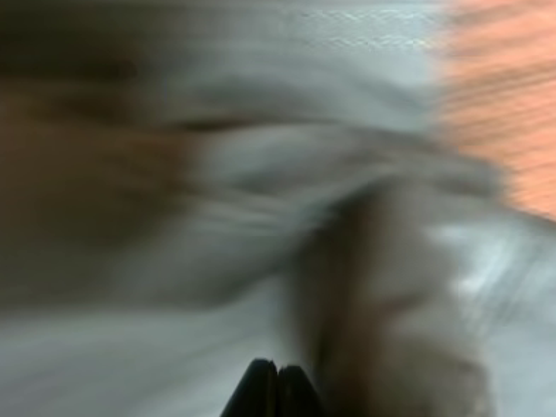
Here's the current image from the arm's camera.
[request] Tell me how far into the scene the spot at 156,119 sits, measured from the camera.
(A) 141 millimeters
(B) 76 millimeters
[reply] A
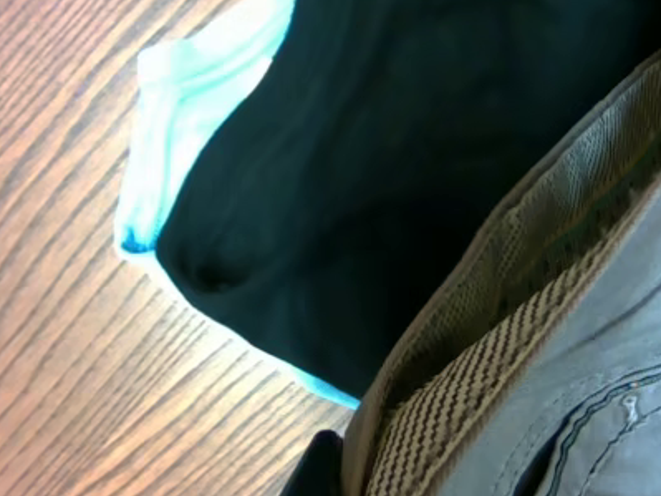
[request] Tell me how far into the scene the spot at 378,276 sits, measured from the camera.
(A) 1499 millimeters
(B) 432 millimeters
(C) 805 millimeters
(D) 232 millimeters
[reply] D
